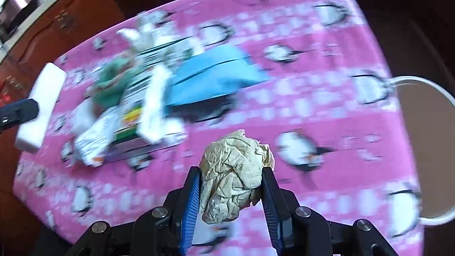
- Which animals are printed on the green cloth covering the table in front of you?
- The cloth is pink rather than green, and the animals on it look like penguins.
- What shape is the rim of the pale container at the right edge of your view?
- It looks round, though part of it is out of view.
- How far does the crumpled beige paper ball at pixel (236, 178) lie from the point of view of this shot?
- 3.8 in
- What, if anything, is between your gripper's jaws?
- A crumpled ball of beige paper
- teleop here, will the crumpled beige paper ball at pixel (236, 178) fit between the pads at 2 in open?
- yes
